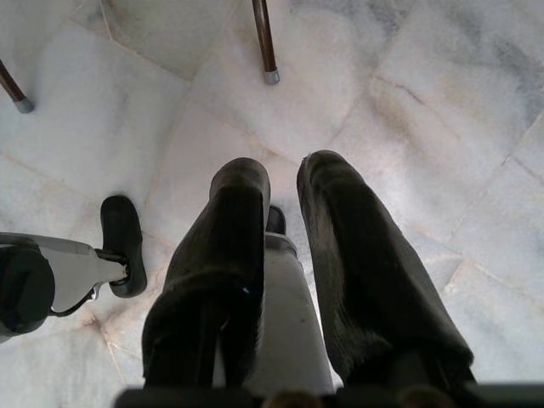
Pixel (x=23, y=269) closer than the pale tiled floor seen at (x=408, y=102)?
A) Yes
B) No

A)

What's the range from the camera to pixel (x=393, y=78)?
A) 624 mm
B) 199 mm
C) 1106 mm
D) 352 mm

A)

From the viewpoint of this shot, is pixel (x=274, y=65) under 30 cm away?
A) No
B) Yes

A)

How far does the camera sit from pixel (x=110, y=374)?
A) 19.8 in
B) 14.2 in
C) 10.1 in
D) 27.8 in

D)

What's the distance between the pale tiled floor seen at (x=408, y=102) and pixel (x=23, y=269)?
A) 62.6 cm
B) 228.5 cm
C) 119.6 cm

A)

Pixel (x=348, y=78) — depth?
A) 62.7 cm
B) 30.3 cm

A)

